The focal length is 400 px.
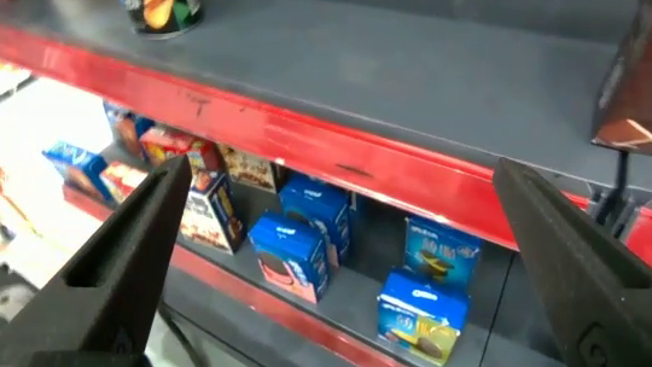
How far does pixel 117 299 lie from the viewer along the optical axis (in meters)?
0.076

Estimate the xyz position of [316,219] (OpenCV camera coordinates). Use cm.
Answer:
(-1.4, 5.2, 57.3)

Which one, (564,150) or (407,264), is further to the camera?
(407,264)

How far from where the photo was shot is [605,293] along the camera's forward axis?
7.7cm

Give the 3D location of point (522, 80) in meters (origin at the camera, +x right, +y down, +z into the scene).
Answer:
(0.130, -0.068, 0.263)

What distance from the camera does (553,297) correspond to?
3.72 inches

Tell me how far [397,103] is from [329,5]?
0.158 meters

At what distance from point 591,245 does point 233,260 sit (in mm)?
637

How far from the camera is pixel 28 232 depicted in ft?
4.204

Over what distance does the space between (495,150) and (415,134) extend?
0.045 meters

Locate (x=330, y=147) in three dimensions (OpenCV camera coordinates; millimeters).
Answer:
(3, -24, 263)

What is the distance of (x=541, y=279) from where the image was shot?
0.327ft

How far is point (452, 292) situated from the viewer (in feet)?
1.550

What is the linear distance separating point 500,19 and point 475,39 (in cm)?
3.6

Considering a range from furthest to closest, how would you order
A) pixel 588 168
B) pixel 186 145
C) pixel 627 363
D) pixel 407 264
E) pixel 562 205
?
1. pixel 186 145
2. pixel 407 264
3. pixel 588 168
4. pixel 562 205
5. pixel 627 363

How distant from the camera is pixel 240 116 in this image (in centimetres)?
29.0

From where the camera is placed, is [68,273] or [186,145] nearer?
[68,273]

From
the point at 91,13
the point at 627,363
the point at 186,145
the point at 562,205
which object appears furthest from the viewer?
the point at 186,145

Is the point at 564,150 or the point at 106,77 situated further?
the point at 106,77

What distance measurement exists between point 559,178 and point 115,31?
0.386 metres

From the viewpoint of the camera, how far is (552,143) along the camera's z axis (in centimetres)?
22.5

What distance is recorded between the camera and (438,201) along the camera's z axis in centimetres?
24.2

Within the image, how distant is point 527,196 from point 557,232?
0.61 inches
